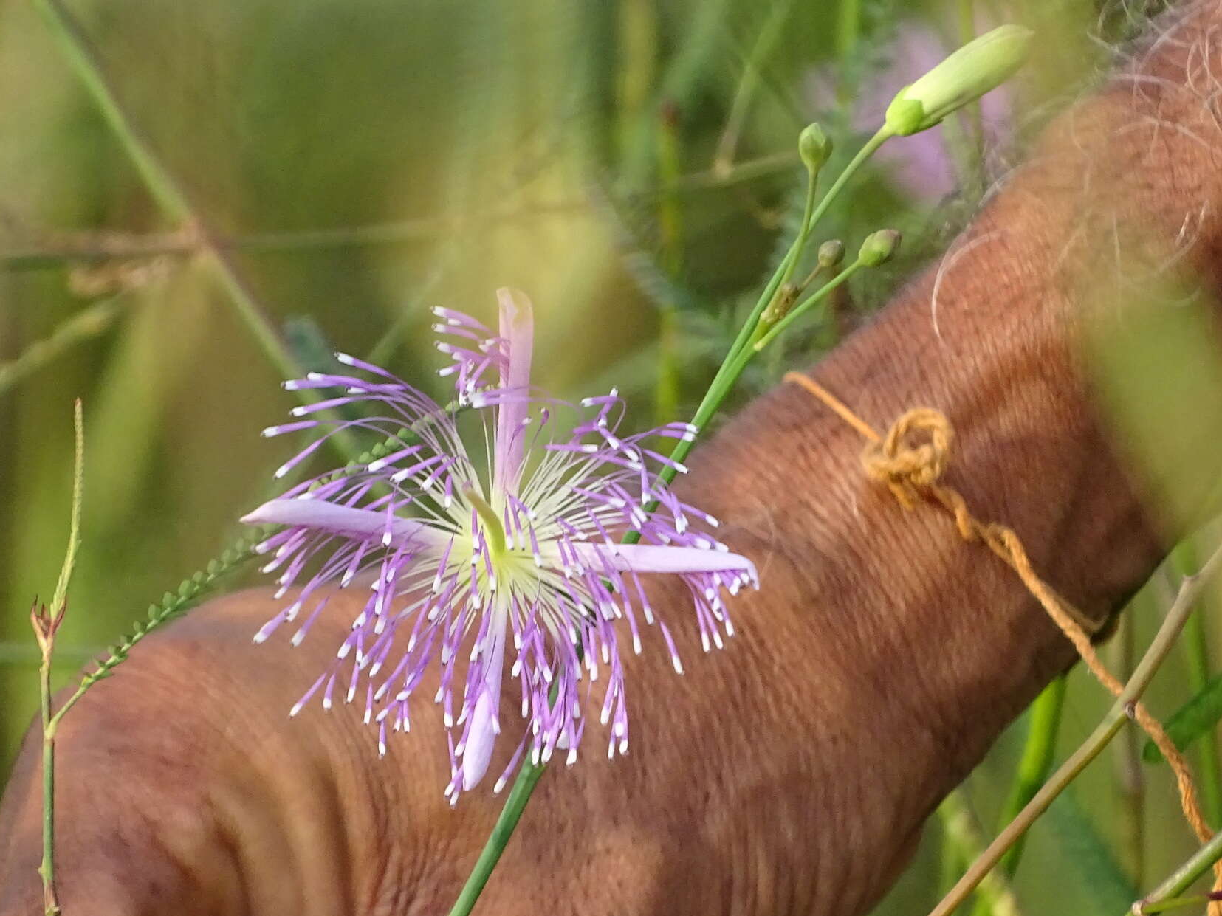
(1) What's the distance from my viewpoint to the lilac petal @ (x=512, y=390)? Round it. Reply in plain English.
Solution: About 29 centimetres.
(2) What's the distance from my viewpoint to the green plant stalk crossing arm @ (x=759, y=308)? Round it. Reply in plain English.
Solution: About 27 centimetres.
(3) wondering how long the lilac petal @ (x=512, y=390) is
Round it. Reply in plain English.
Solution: I'd say 3 centimetres.
